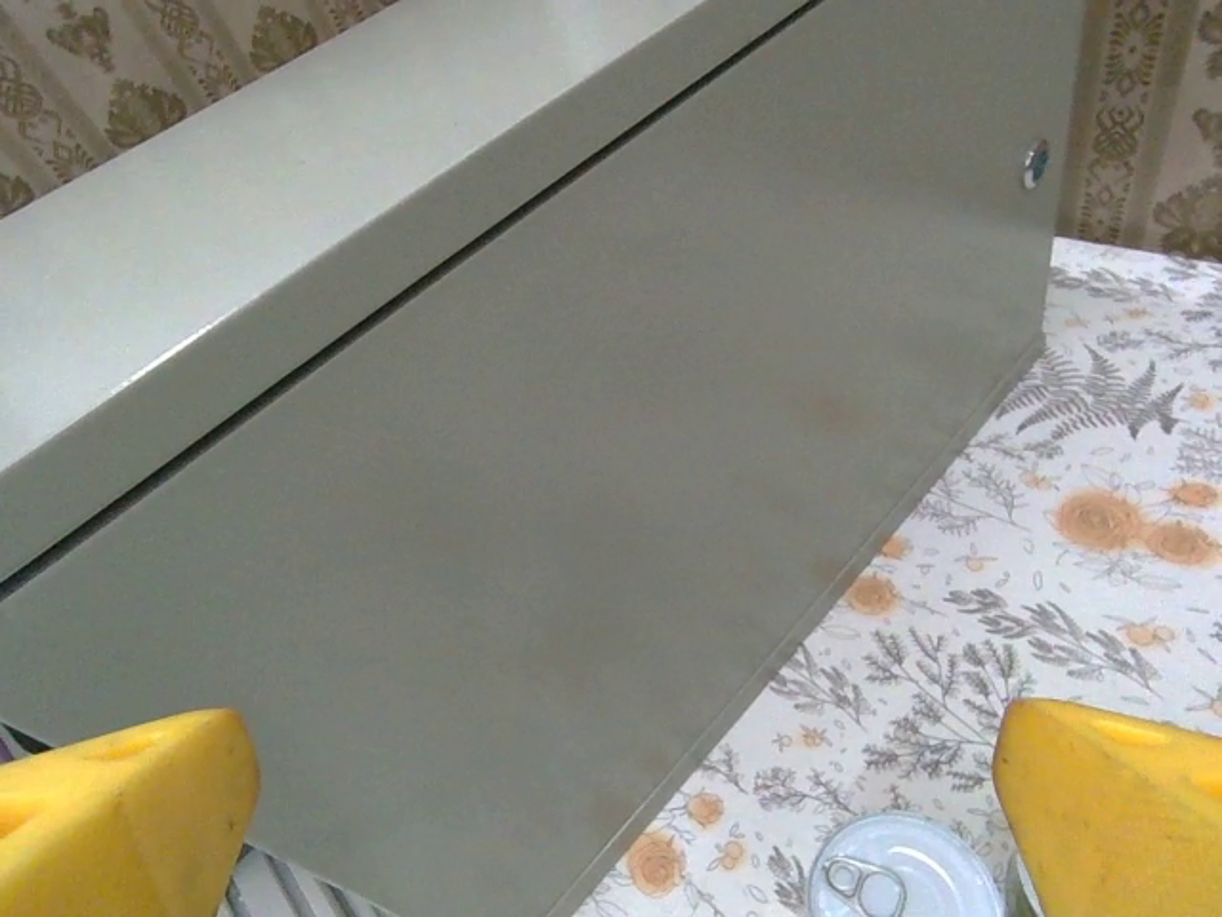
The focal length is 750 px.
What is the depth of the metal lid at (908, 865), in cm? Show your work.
True size: about 6.7 cm
Edges: (814, 865), (984, 865)
Apparent size = 984 - 814 = 170 px
Distance = focal length * true size / apparent size = 750 * 6.7 / 170 = 29.6 cm
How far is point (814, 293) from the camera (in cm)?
31.4
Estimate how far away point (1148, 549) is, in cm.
42.6
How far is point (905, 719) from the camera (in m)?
0.403
